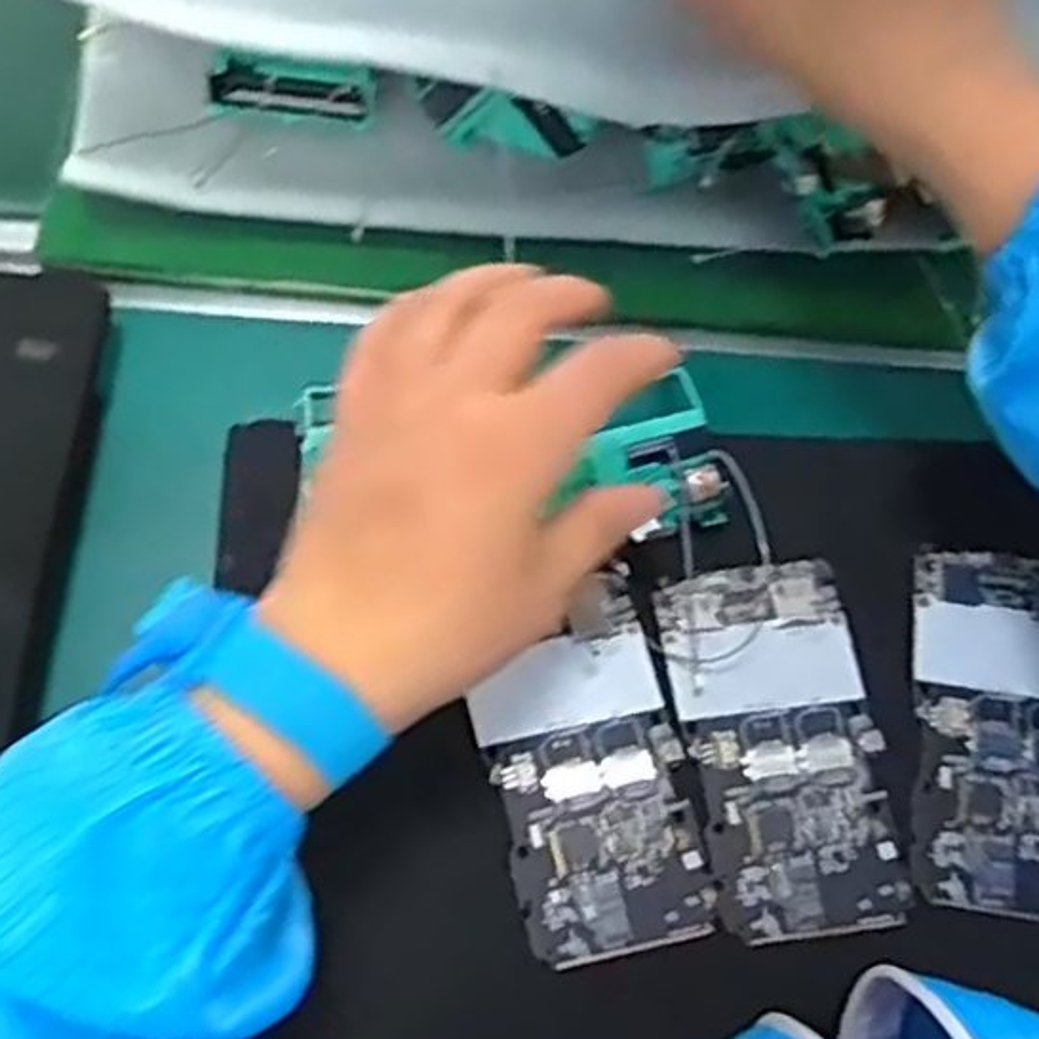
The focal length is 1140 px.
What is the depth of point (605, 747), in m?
0.391
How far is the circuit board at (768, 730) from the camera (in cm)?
39.8
